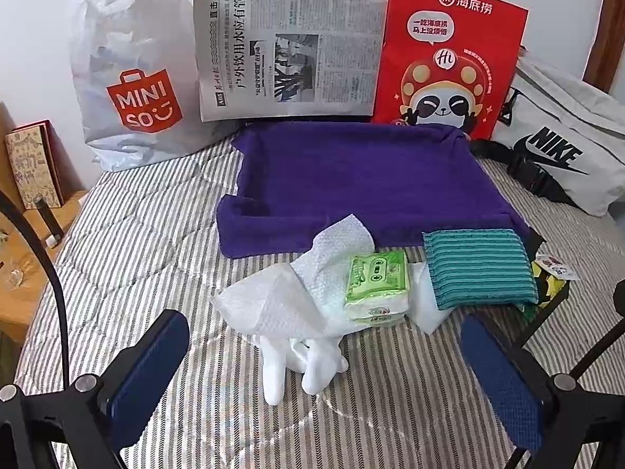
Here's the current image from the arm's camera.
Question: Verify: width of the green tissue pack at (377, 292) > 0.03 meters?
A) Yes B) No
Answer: A) Yes

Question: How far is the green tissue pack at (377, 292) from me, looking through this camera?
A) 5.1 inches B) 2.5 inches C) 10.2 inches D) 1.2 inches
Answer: C) 10.2 inches

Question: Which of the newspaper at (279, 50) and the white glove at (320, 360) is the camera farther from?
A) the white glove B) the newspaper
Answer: B) the newspaper

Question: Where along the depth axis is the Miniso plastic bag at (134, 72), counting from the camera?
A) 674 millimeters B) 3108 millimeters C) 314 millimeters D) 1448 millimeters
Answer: C) 314 millimeters

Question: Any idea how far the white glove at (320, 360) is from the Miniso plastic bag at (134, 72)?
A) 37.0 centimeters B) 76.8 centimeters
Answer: A) 37.0 centimeters

